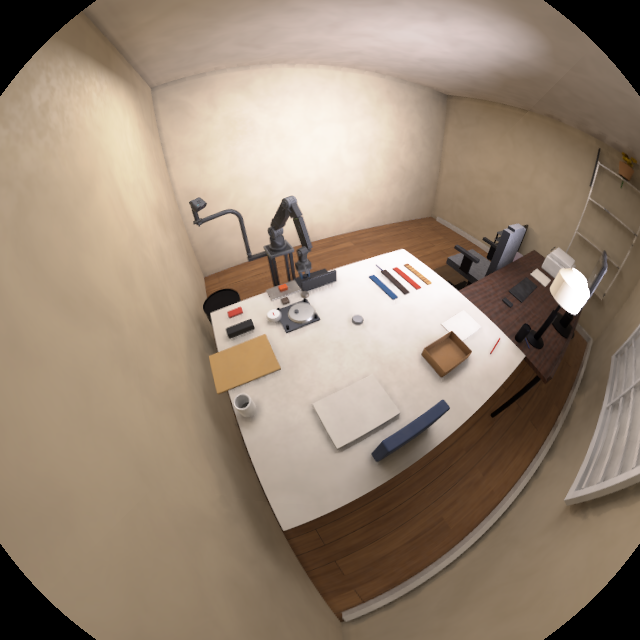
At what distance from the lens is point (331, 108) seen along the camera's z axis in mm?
2164

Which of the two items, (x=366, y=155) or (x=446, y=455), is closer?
(x=446, y=455)

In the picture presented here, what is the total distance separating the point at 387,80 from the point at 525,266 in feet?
10.272

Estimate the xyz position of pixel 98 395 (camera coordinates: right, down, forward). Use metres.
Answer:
(-0.508, 0.173, 0.349)

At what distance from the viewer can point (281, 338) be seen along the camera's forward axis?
131.6 cm

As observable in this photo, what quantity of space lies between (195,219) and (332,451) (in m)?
1.471

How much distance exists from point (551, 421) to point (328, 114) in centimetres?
434.8

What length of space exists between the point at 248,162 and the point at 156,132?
1.189 metres

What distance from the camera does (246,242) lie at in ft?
5.086

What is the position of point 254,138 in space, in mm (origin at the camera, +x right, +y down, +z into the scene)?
(-770, -2134, 2116)

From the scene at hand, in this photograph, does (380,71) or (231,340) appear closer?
(231,340)

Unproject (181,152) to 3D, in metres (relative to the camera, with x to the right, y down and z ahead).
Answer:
(-1.545, -1.869, 1.831)

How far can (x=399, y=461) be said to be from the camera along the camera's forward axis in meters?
0.832

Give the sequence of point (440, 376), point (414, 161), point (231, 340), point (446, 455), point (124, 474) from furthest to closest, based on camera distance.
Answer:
1. point (414, 161)
2. point (446, 455)
3. point (231, 340)
4. point (440, 376)
5. point (124, 474)

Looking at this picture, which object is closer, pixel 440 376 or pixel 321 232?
pixel 440 376

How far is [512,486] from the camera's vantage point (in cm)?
109.1

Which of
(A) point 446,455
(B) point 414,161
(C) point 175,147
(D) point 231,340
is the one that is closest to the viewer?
(D) point 231,340

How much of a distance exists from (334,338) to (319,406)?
0.418 metres

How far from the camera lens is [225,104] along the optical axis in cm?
166.5

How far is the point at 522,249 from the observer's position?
106.47 inches

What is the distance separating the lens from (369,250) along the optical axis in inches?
130.29

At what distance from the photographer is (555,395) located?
5.003ft

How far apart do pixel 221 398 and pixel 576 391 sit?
3.608 metres
